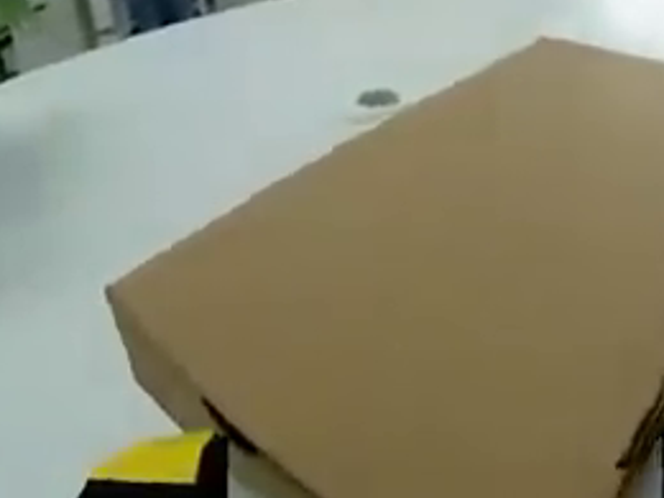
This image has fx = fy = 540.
| camera range to point (x=105, y=24) | 3.019m. |
| farther from viewpoint point (x=478, y=376) vs point (x=294, y=187) | Point (x=294, y=187). |
| point (x=402, y=141) distance to camera | 0.210m. |
| point (x=300, y=483) depth from viewpoint | 0.108m. |
